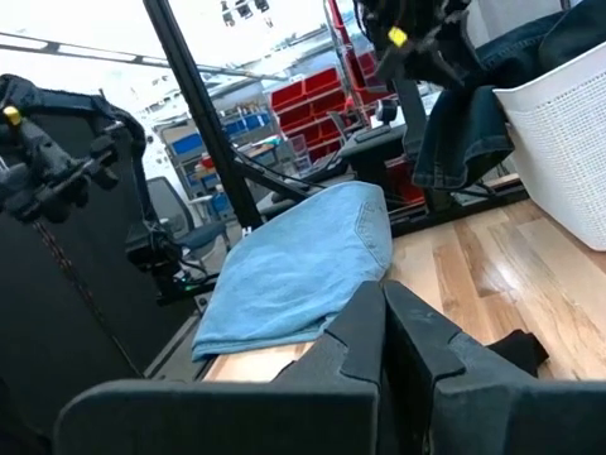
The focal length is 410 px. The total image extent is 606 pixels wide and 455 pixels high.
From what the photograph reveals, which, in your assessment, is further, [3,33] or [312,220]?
[3,33]

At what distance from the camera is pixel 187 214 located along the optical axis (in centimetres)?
368.8

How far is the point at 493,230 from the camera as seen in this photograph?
2.085ft

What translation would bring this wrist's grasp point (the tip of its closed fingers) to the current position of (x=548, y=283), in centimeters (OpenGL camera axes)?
(26.1, -4.5, -33.6)

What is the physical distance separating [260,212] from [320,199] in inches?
7.43

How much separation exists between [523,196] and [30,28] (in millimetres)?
4132

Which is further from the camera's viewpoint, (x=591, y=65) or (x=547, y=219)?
(x=547, y=219)

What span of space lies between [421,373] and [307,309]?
516 mm

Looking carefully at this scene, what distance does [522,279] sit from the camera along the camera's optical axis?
0.473m

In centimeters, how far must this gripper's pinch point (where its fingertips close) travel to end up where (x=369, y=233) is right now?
52.4

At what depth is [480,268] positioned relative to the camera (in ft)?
1.769

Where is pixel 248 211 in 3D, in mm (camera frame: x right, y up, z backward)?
(-107, 31, -834)

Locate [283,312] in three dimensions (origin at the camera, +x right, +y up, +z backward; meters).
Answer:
(-0.027, -0.125, -0.607)

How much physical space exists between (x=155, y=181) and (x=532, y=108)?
3.522 metres

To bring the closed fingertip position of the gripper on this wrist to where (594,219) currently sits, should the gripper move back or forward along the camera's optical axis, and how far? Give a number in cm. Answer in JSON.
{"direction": "forward", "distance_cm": 32.7}

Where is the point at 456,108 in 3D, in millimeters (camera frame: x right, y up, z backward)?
(208, 162, -541)

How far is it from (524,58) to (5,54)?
3.992 metres

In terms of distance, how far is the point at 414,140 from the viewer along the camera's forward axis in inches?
27.96

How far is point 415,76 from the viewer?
0.517 metres

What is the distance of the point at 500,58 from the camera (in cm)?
50.7

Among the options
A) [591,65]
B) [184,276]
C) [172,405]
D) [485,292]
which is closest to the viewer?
[172,405]

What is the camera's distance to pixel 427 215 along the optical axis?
0.763 m

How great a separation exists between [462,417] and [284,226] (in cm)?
67.6

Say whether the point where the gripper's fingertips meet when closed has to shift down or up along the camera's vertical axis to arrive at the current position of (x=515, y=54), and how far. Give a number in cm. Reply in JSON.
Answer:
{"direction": "up", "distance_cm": 23.5}

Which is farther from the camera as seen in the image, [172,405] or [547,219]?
[547,219]

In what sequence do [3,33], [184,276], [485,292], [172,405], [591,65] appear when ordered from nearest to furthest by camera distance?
[172,405], [591,65], [485,292], [184,276], [3,33]

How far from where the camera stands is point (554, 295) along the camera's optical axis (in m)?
0.423
